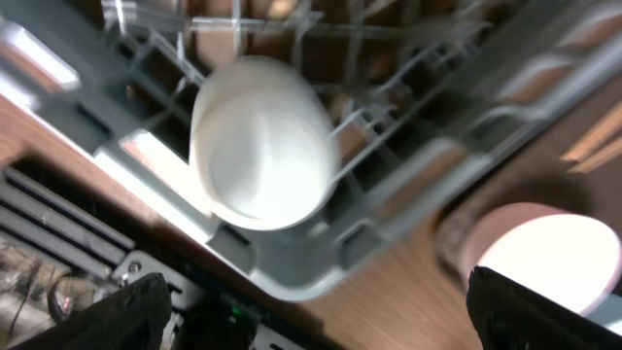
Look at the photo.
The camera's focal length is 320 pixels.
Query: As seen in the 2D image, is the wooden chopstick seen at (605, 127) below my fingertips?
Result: no
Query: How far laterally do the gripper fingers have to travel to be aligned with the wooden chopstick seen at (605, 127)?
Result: 9.8 inches right
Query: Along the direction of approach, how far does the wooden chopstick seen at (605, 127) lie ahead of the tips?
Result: 7.3 inches
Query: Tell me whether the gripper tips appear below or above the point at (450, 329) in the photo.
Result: above
